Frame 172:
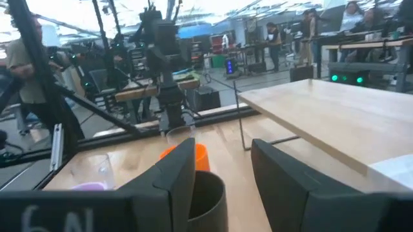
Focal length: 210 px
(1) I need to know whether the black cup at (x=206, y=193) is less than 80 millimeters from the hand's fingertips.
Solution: no
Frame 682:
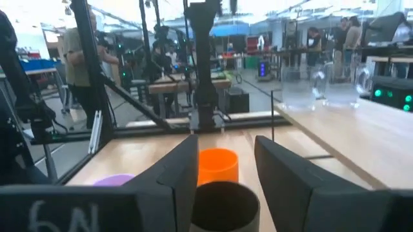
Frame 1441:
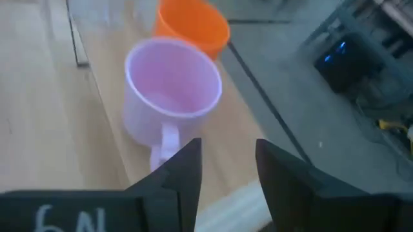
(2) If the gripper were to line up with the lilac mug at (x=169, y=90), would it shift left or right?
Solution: left
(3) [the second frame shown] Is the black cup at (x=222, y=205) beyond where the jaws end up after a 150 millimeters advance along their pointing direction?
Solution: no
